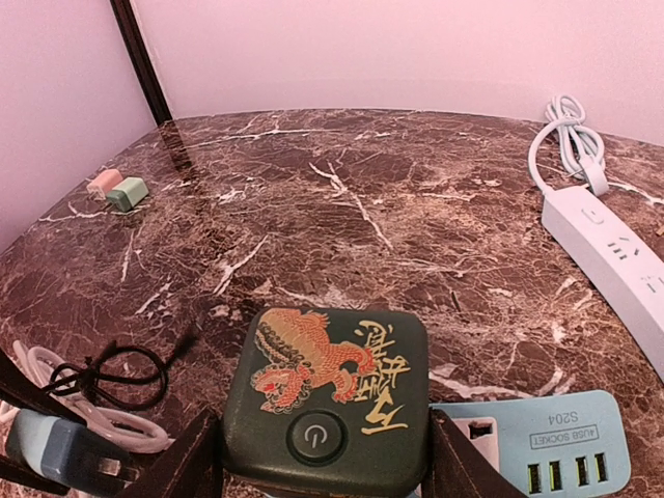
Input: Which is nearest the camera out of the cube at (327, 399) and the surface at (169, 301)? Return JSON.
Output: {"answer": "cube at (327, 399)"}
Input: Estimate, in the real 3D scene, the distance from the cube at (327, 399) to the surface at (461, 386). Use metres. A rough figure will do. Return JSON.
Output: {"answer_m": 0.11}
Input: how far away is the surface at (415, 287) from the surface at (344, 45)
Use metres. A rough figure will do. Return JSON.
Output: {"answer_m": 0.40}
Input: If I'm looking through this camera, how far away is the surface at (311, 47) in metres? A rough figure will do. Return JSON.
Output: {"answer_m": 0.49}
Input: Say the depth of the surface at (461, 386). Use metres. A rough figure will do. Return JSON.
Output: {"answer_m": 0.17}
